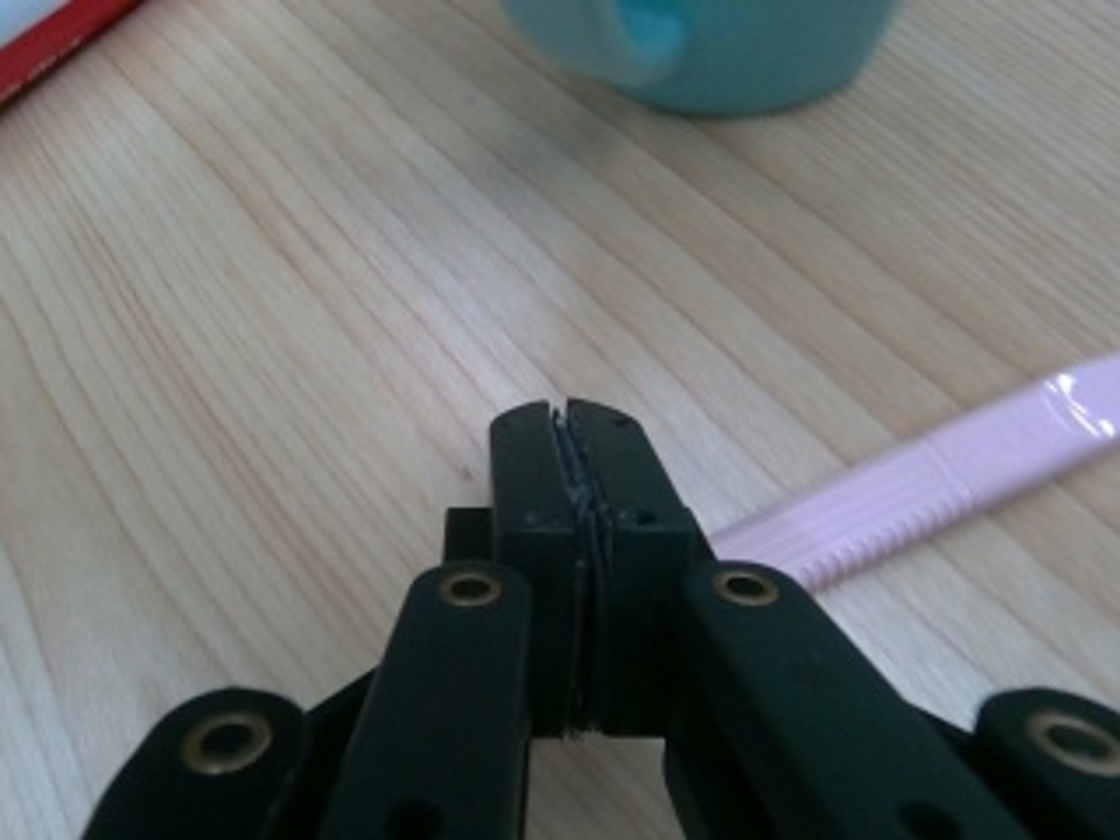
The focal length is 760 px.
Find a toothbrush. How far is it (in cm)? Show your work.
Position in the image: (981, 467)
Edges: (967, 413), (1006, 495)
Span in pixels = √((1006 − 967)² + (495 − 413)²) = 91 px
Real span ≈ 1.3 cm
Depth = focal length × real span / span in pixels = 760 × 1.3 / 91 = 10.9 cm
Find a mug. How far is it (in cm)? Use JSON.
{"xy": [733, 47], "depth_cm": 12.6}
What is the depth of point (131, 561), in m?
0.122
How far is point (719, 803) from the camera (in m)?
0.064
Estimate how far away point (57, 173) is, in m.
0.161
